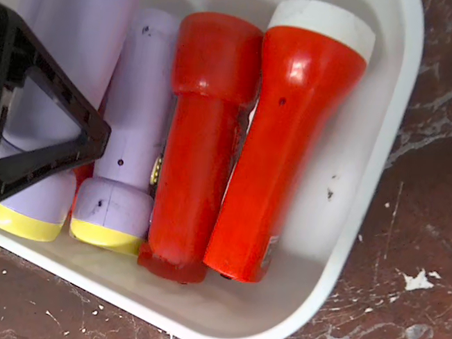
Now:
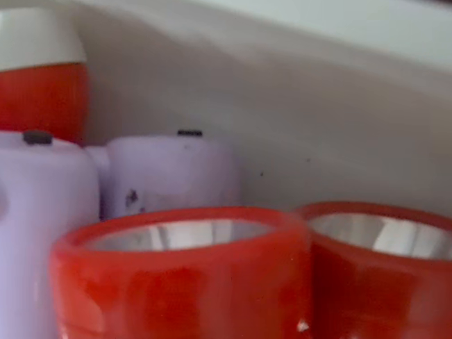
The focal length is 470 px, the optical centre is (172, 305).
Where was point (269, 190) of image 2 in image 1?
hidden
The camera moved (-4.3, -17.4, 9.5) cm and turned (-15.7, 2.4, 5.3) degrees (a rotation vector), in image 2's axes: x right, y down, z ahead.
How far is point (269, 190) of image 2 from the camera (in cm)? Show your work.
Same point in image 1: hidden, so can't triangulate
Depth by eye ≈ 12.9 cm
